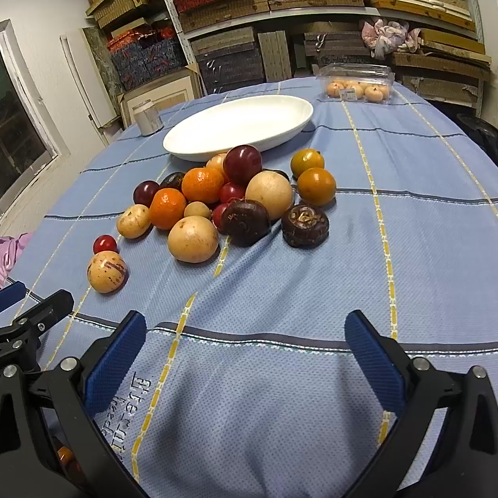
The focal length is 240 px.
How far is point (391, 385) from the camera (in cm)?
6.1
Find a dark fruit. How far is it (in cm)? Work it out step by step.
Pixel: (245, 218)
Opposite edges: (227, 234), (264, 206)
Apparent size = √((264 - 227)² + (234 - 206)²) = 46 px
Actual size ≈ 4.0 cm
Depth = focal length × actual size / apparent size = 240 × 4.0 / 46 = 20.9 cm
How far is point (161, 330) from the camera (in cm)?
17.0
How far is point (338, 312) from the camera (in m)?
0.16
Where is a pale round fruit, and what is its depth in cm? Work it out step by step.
Pixel: (192, 239)
Opposite edges: (167, 239), (217, 239)
Apparent size = 217 - 167 = 50 px
Actual size ≈ 4.5 cm
Depth = focal length × actual size / apparent size = 240 × 4.5 / 50 = 21.6 cm
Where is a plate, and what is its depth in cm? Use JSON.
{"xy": [264, 122], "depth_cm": 40.0}
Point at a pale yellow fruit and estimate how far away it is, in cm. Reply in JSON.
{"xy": [107, 269], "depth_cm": 21.1}
